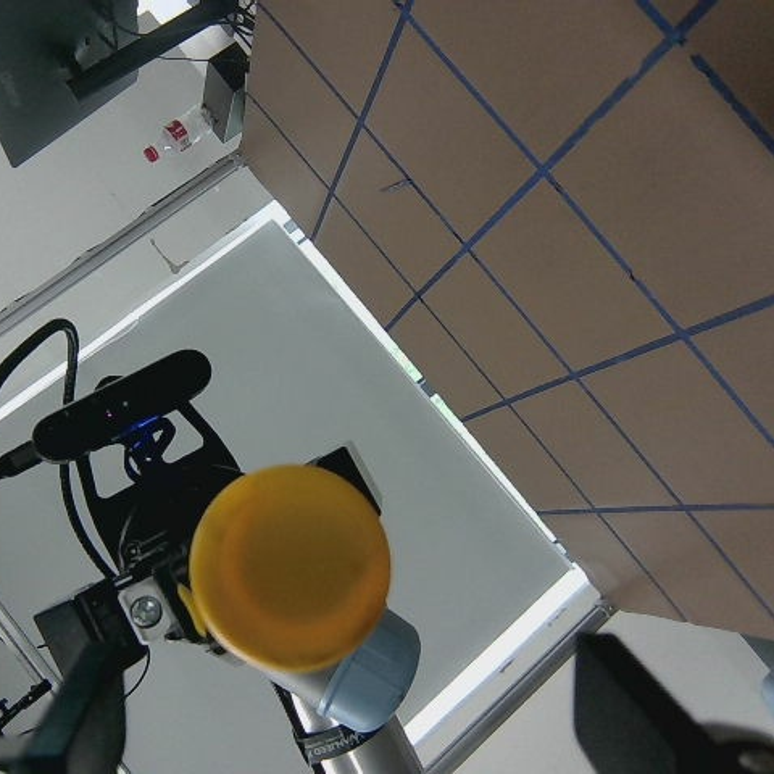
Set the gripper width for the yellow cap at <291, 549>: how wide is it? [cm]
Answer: 4.2 cm
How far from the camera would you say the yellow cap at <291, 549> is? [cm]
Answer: 15.5 cm
